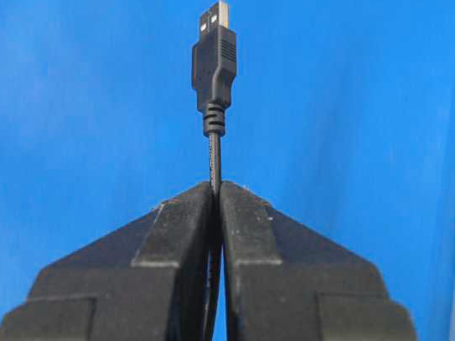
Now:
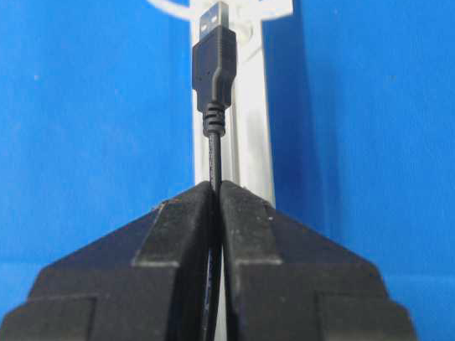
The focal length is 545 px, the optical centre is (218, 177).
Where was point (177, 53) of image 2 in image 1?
[443, 264]
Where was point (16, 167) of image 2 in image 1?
out of view
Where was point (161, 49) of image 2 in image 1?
[426, 254]
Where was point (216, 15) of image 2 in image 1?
moved
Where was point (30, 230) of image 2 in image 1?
out of view
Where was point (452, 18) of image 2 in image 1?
out of view
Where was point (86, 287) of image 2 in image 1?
on the gripper
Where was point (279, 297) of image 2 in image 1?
on the gripper
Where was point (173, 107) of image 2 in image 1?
[430, 330]
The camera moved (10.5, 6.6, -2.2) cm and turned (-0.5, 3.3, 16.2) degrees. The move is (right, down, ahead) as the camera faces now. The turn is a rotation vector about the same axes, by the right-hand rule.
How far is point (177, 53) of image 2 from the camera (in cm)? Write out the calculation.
Match in image 1: (443, 264)
Lens distortion: small
Corrected for the turn = (443, 264) rotated by (0.5, -3.3, -16.2) degrees = (421, 197)
Disparity in x = 421 − 177 = 244 px
Pixels from centre = 421 − 218 = 203 px
Depth = (focal length × move right − pixels from centre × move ahead) ÷ disparity = (545 × 10.5 − 203 × (-2.2)) ÷ 244 = (5722.5 − (-446.6)) ÷ 244 = 6169.1 ÷ 244 = 25.3 cm
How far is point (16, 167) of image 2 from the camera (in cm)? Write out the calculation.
Match in image 1: out of view, so can't triangulate
Estimated depth ≈ 23.4 cm
